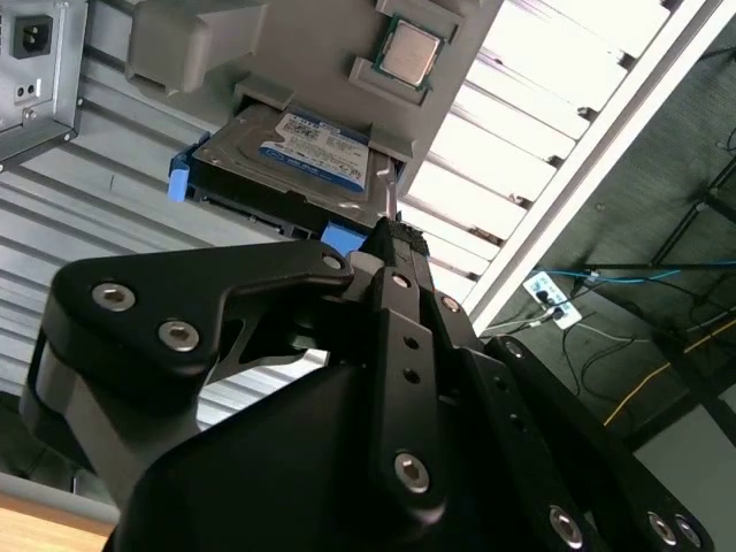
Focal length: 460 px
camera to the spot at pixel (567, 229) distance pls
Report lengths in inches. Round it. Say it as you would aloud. Fifty-one inches.
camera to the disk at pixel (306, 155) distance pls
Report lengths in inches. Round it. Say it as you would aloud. Ten inches.
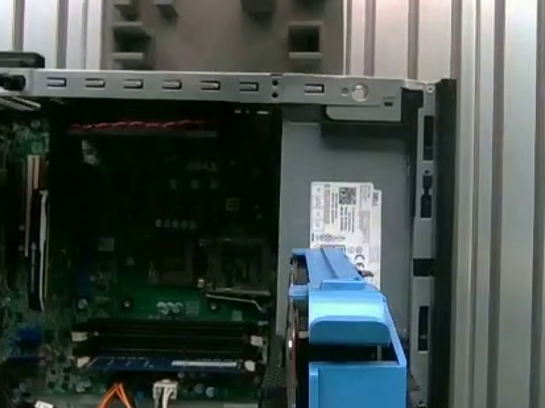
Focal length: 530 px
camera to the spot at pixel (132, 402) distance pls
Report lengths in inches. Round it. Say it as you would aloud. Seventeen inches.
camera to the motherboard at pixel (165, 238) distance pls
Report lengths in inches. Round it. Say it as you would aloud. Eighteen inches.
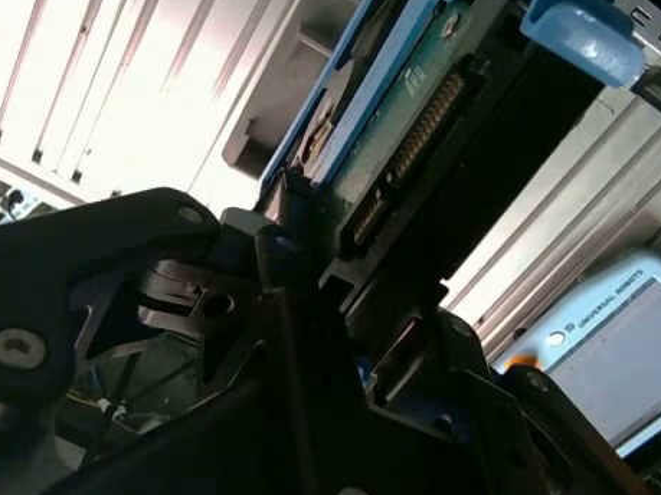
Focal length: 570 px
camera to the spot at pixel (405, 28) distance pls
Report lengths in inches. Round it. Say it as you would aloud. Six inches.
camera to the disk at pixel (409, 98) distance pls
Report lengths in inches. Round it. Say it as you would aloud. Five inches.
